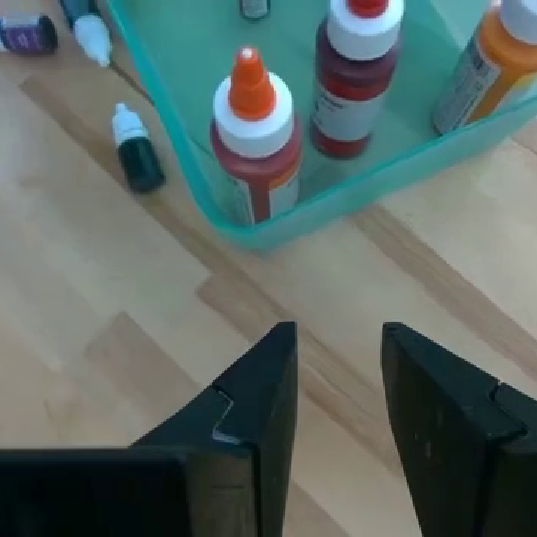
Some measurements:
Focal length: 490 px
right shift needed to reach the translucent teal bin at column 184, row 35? no
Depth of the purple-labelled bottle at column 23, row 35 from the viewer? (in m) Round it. ~0.26 m
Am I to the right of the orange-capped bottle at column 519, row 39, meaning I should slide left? no
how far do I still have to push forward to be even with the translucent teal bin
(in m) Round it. ~0.21 m
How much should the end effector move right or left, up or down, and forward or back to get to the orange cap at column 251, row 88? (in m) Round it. 0.03 m left, 0.05 m up, 0.06 m forward
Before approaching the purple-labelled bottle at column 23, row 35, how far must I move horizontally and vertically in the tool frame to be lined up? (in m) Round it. 0.16 m left, 0.08 m up
